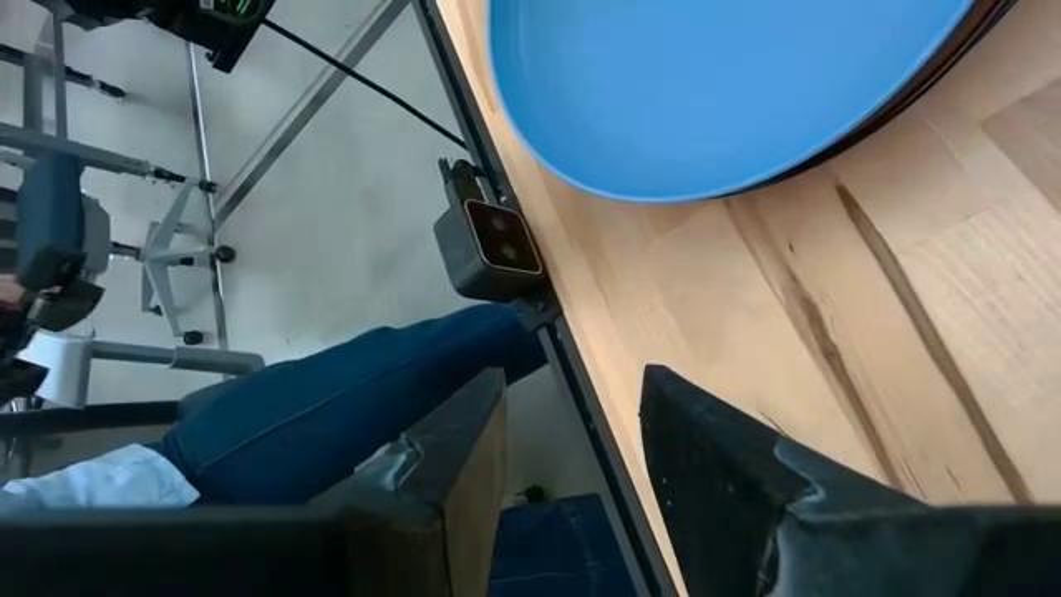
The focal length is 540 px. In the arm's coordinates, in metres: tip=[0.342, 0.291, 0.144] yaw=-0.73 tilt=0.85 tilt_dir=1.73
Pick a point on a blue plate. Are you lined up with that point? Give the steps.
Blue plate: at (675, 98)
Spot straight below the gripper: (789, 378)
Error right in the picture ≈ -0.029 m
Error up in the picture ≈ 0.115 m
Picture right, in the arm's axes = (cos(yaw), sin(yaw)) = (cos(-0.73), sin(-0.73)) = (0.745, -0.667)
Picture up, in the arm's axes = (-sin(yaw), cos(yaw)) = (0.667, 0.745)
Move = error right × picture right + error up × picture up = -0.029 × (0.745, -0.667) + 0.115 × (0.667, 0.745) = (0.055, 0.105) m
New position = tip + move = (0.342, 0.291) + (0.055, 0.105) = (0.397, 0.396) m
Length of the move = √(0.055² + 0.105²) = 0.119 m
Lined up (within 0.02 m)? 0.119 ≥ 0.02, so no
